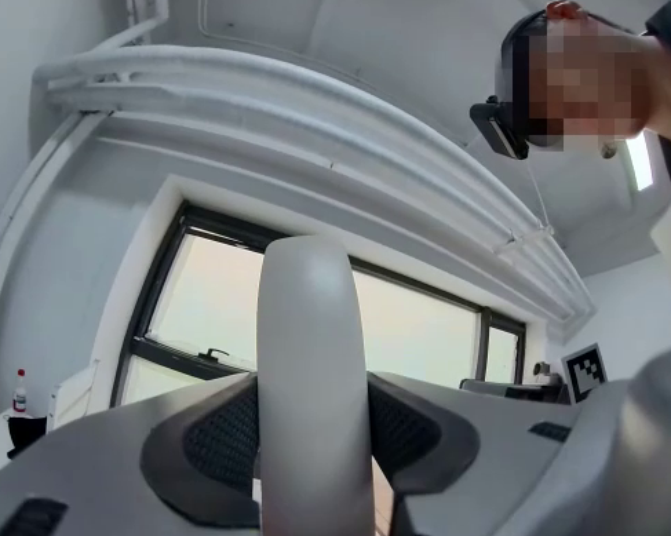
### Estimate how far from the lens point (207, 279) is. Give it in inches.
I'd say 42.8 in.

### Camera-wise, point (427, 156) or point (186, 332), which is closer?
That would be point (427, 156).

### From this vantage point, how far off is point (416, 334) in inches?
Depth: 57.5 in.

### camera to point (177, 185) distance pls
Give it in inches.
35.8 in or so.

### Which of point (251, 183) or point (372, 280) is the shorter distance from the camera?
It looks like point (251, 183) is nearer.

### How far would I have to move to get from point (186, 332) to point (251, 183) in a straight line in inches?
About 35.6 in apart.

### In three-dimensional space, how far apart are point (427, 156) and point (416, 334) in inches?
Straight line: 46.4 in.

